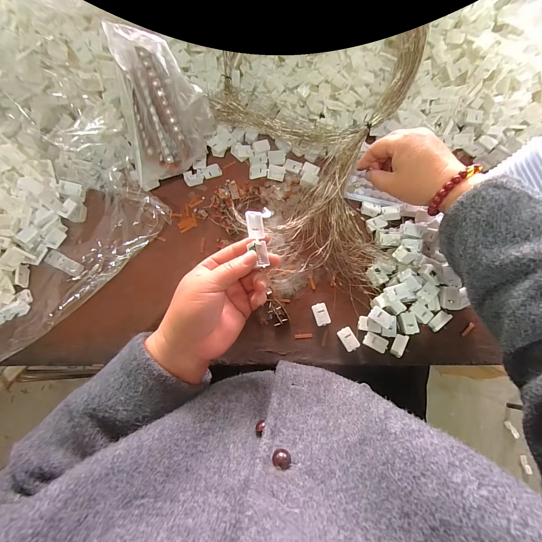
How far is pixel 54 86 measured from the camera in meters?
0.392

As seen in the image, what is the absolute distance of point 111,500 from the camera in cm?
16.8

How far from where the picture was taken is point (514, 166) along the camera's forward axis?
1.057 ft

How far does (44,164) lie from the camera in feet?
1.209

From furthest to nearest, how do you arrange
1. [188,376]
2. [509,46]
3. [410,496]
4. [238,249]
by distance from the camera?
[509,46] → [238,249] → [188,376] → [410,496]

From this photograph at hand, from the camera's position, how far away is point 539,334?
7.91 inches

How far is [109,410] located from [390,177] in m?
0.363

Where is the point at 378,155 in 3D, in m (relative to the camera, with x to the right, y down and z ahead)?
(0.128, -0.138, 0.315)

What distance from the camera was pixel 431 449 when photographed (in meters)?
0.167

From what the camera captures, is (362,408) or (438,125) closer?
(362,408)

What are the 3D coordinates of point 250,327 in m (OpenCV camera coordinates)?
(-0.027, 0.073, 0.343)

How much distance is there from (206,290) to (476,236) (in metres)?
0.244

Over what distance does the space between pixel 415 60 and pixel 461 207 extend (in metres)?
0.263

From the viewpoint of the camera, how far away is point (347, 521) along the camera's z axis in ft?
0.532

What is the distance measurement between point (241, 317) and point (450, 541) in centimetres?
20.9

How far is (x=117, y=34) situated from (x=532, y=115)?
576mm

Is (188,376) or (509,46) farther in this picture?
(509,46)

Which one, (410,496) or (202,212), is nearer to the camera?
(410,496)

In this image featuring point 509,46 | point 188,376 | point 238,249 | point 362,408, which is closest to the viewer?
point 362,408

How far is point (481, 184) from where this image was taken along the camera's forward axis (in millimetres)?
237

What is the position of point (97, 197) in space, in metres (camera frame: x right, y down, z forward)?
(-0.256, -0.108, 0.389)

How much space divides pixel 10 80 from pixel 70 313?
0.350 meters

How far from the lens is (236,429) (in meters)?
0.235
